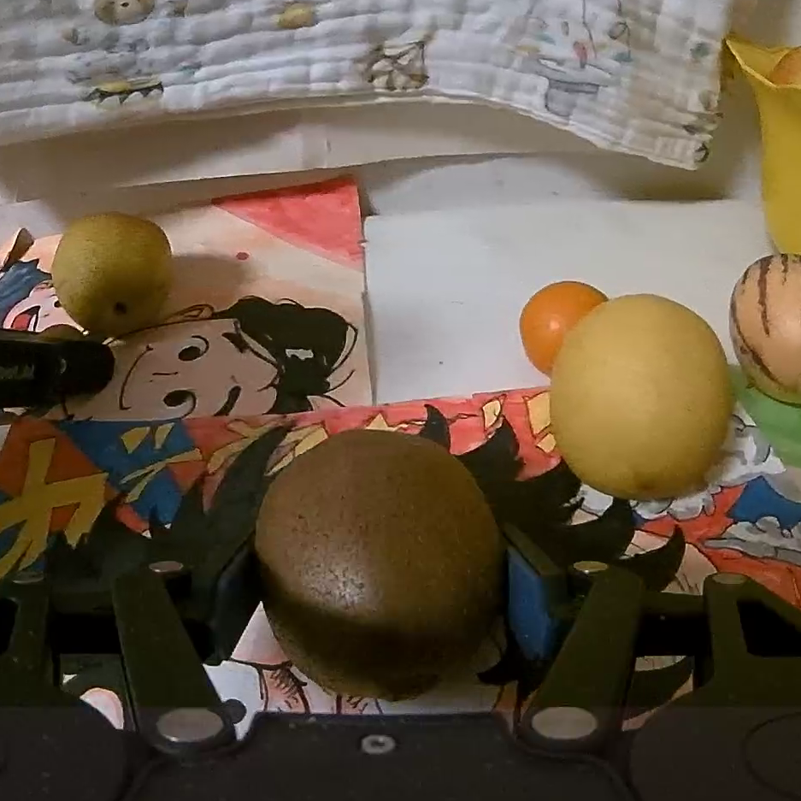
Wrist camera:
### I want to know how far the large brown kiwi at (378, 536) is from the yellow round fruit at (639, 373). Answer in millimetres.
The real-world distance between the large brown kiwi at (378, 536) and the yellow round fruit at (639, 373) is approximately 89 mm.

### the depth at the yellow round fruit at (639, 373) (millimetres)?
Looking through the camera, the yellow round fruit at (639, 373) is about 159 mm away.

### check: width of the large brown kiwi < 100 mm?
Yep

